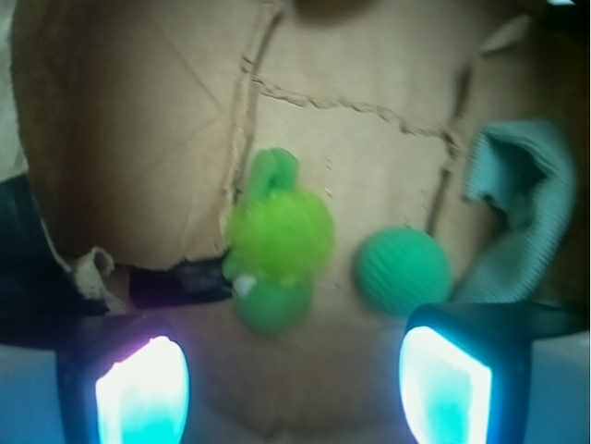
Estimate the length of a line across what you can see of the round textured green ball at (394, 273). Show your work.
True span ≈ 4.0 cm
Edge pixels: (360, 287), (444, 253)
Apparent span = √((444 - 360)² + (287 - 253)²) = 91 px
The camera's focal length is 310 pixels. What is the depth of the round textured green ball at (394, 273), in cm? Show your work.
Depth = focal length × true span / apparent span = 310 × 4.0 / 91 = 13.6 cm
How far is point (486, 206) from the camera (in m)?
0.150
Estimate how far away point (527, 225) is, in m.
0.121
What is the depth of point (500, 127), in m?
0.134
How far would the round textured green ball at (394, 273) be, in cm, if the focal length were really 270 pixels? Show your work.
Depth = focal length × true span / apparent span = 270 × 4.0 / 91 = 11.9 cm
